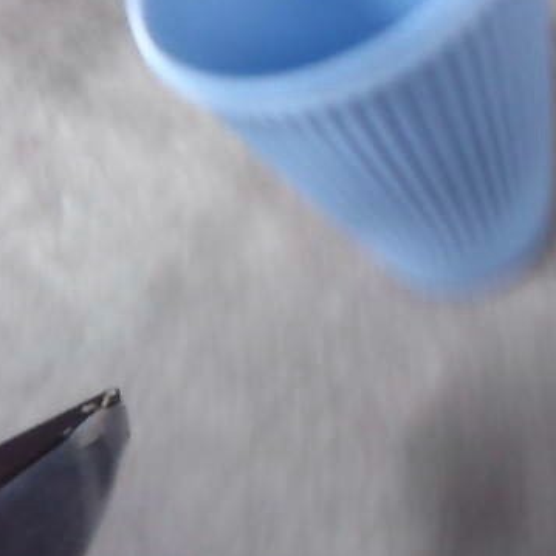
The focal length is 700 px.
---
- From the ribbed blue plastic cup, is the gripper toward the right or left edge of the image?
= left
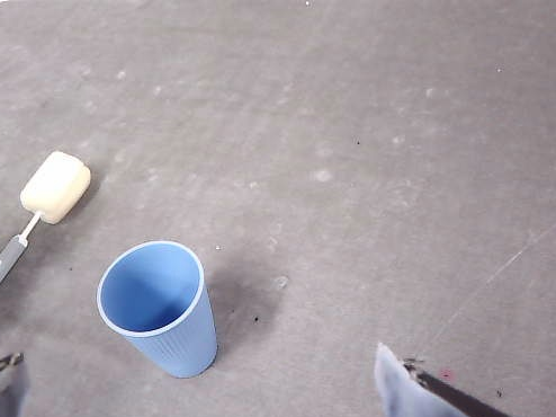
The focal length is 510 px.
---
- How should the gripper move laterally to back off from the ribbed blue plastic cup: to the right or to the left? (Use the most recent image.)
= right
